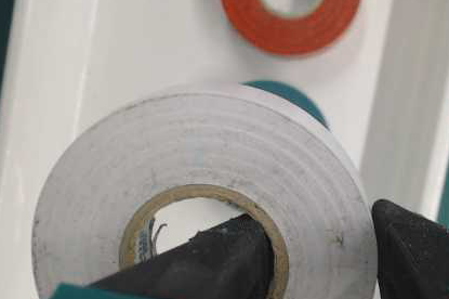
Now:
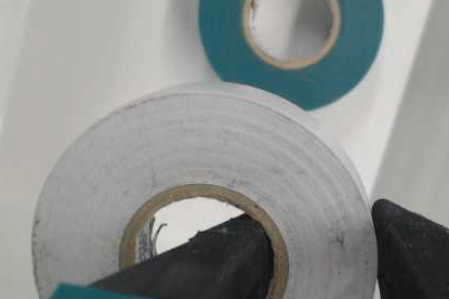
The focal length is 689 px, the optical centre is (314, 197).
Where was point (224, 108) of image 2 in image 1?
moved
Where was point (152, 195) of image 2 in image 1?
moved
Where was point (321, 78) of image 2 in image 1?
hidden
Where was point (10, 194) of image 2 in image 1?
hidden
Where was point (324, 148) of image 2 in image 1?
moved
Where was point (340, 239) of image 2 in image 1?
moved
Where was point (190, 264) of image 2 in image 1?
on the gripper
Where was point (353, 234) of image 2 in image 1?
moved
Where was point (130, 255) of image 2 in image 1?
moved
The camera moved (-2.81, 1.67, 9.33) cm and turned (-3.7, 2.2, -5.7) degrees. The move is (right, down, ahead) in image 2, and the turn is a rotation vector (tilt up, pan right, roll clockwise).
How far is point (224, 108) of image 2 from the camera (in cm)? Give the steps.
Match in image 1: it moved, so can't triangulate
Estimated depth ≈ 13.1 cm
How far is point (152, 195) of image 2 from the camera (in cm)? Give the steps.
Match in image 1: it moved, so can't triangulate
Estimated depth ≈ 13.5 cm
